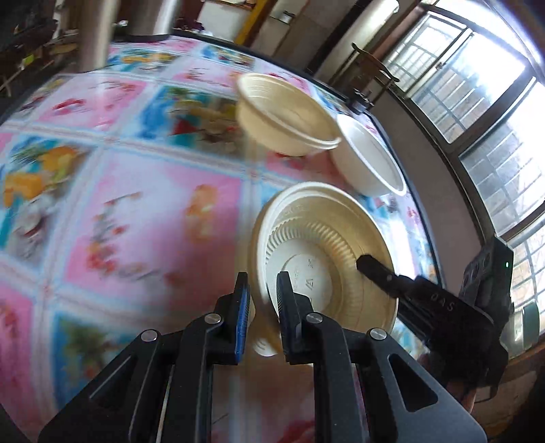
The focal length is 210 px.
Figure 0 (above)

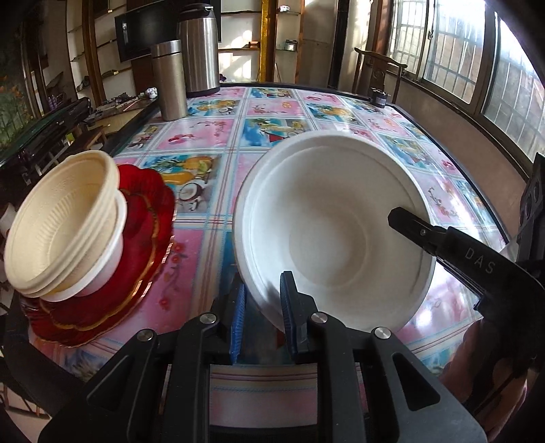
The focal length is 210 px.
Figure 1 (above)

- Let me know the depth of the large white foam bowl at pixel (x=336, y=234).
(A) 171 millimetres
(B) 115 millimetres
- (A) 171 millimetres
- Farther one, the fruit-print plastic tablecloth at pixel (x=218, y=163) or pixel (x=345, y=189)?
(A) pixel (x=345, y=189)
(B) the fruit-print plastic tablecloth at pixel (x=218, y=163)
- (B) the fruit-print plastic tablecloth at pixel (x=218, y=163)
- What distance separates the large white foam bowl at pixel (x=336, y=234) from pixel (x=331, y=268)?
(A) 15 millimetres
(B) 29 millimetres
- (B) 29 millimetres
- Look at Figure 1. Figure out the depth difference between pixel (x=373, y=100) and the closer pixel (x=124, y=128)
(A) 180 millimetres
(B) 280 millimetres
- (A) 180 millimetres
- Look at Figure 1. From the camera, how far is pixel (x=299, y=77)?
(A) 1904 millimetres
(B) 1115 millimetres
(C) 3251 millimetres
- (A) 1904 millimetres
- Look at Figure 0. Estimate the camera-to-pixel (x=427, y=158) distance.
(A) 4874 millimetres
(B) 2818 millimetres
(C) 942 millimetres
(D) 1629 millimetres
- (C) 942 millimetres
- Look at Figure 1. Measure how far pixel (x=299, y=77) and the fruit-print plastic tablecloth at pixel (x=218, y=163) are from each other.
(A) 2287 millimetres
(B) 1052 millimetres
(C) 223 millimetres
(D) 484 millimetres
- (A) 2287 millimetres
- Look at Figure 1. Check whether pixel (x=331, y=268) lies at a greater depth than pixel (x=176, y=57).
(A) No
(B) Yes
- (A) No
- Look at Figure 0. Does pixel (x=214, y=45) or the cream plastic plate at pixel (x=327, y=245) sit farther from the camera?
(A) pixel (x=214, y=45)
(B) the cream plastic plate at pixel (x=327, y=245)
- (A) pixel (x=214, y=45)
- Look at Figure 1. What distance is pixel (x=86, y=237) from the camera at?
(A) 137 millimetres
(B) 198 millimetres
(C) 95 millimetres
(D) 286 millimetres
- (C) 95 millimetres
